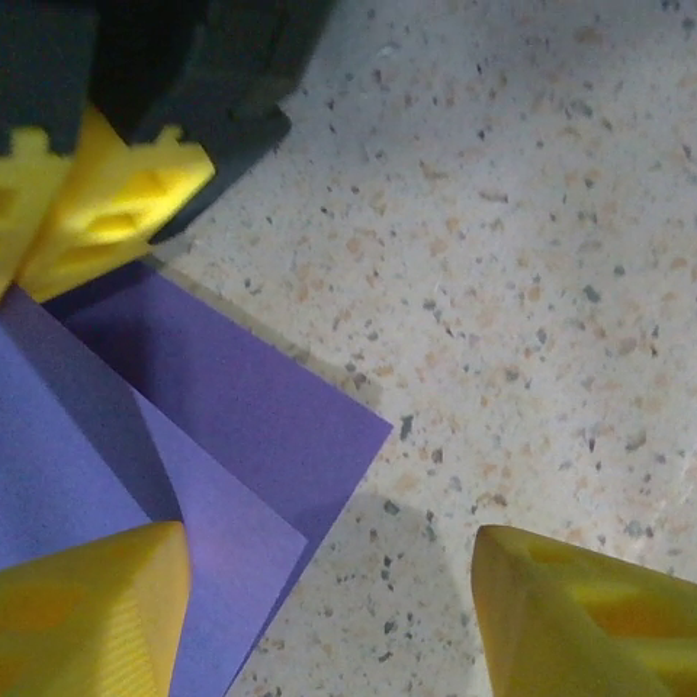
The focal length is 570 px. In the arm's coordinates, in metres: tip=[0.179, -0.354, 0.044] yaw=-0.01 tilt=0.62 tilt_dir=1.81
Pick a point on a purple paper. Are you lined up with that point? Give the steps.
Purple paper: at (283, 431)
Going straight down, the gripper lands at: (355, 520)
Gap right in the image ≈ -0.016 m
Gap up in the image ≈ 0.019 m
Image right, in the arm's axes = (cos(yaw), sin(yaw)) = (cos(-0.01), sin(-0.01)) = (1.000, -0.010)
Image up, in the arm's axes = (-sin(yaw), cos(yaw)) = (0.010, 1.000)
Move = gap right × image right + gap up × image up = -0.016 × (1.000, -0.010) + 0.019 × (0.010, 1.000) = (-0.016, 0.019) m
New position = tip + move = (0.179, -0.354) + (-0.016, 0.019) = (0.163, -0.335) m
Distance to move = √((-0.016)² + 0.019²) = 0.025 m
Lined up (within 0.02 m)? 0.025 ≥ 0.02, so no
